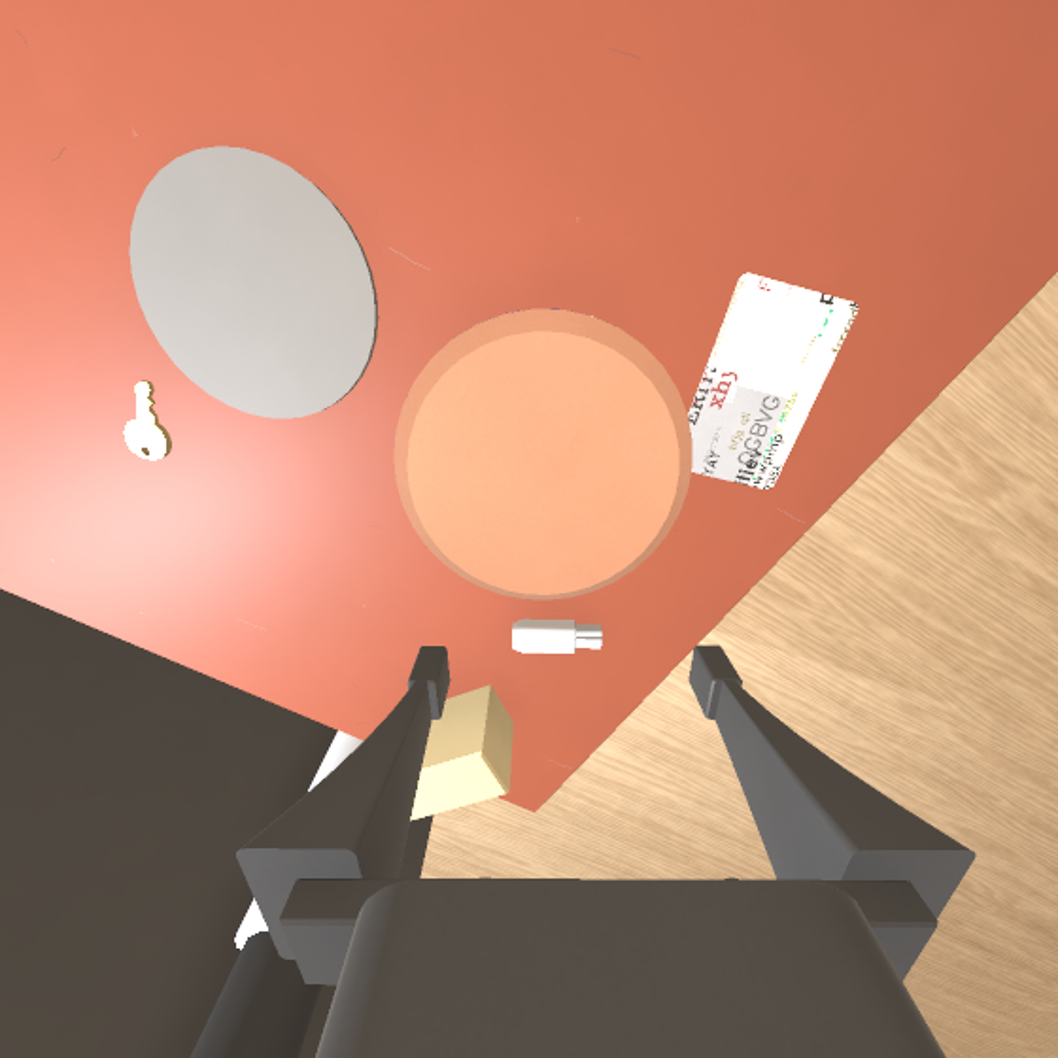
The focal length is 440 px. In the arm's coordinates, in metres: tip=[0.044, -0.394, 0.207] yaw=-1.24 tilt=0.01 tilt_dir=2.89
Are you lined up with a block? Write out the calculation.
Block: at (465, 754)
Where the gripper would land: (554, 516)
Gap right in the picture ≈ -0.046 m
Gap up in the picture ≈ -0.116 m
Picture right, in the arm's axes = (cos(yaw), sin(yaw)) = (cos(-1.24), sin(-1.24)) = (0.325, -0.946)
Picture up, in the arm's axes = (-sin(yaw), cos(yaw)) = (0.946, 0.325)
Move = gap right × picture right + gap up × picture up = -0.046 × (0.325, -0.946) + (-0.116) × (0.946, 0.325) = (-0.125, 0.006) m
New position = tip + move = (0.044, -0.394) + (-0.125, 0.006) = (-0.081, -0.388) m
Length of the move = √((-0.125)² + 0.006²) = 0.125 m
Lined up (within 0.02 m)? 0.125 ≥ 0.02, so no
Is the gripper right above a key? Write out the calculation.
Key: at (146, 427)
Where the gripper would land: (554, 516)
Gap right in the picture ≈ -0.195 m
Gap up in the picture ≈ 0.048 m
Picture right, in the arm's axes = (cos(yaw), sin(yaw)) = (cos(-1.24), sin(-1.24)) = (0.325, -0.946)
Picture up, in the arm's axes = (-sin(yaw), cos(yaw)) = (0.946, 0.325)
Move = gap right × picture right + gap up × picture up = -0.195 × (0.325, -0.946) + 0.048 × (0.946, 0.325) = (-0.018, 0.200) m
New position = tip + move = (0.044, -0.394) + (-0.018, 0.200) = (0.026, -0.194) m
Length of the move = √((-0.018)² + 0.200²) = 0.201 m
Lined up (within 0.02 m)? 0.201 ≥ 0.02, so no
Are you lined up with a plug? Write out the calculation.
Plug: at (554, 635)
Where the gripper would land: (554, 516)
Gap right in the picture ≈ 0.001 m
Gap up in the picture ≈ -0.066 m
Picture right, in the arm's axes = (cos(yaw), sin(yaw)) = (cos(-1.24), sin(-1.24)) = (0.325, -0.946)
Picture up, in the arm's axes = (-sin(yaw), cos(yaw)) = (0.946, 0.325)
Move = gap right × picture right + gap up × picture up = 0.001 × (0.325, -0.946) + (-0.066) × (0.946, 0.325) = (-0.062, -0.022) m
New position = tip + move = (0.044, -0.394) + (-0.062, -0.022) = (-0.018, -0.416) m
Length of the move = √((-0.062)² + (-0.022)²) = 0.066 m
Lined up (within 0.02 m)? 0.066 ≥ 0.02, so no
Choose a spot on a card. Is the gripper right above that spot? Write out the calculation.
Card: at (764, 378)
Where the gripper would land: (554, 516)
Gap right in the picture ≈ 0.094 m
Gap up in the picture ≈ 0.068 m
Picture right, in the arm's axes = (cos(yaw), sin(yaw)) = (cos(-1.24), sin(-1.24)) = (0.325, -0.946)
Picture up, in the arm's axes = (-sin(yaw), cos(yaw)) = (0.946, 0.325)
Move = gap right × picture right + gap up × picture up = 0.094 × (0.325, -0.946) + 0.068 × (0.946, 0.325) = (0.095, -0.067) m
New position = tip + move = (0.044, -0.394) + (0.095, -0.067) = (0.139, -0.461) m
Length of the move = √(0.095² + (-0.067)²) = 0.116 m
Lined up (within 0.02 m)? 0.116 ≥ 0.02, so no
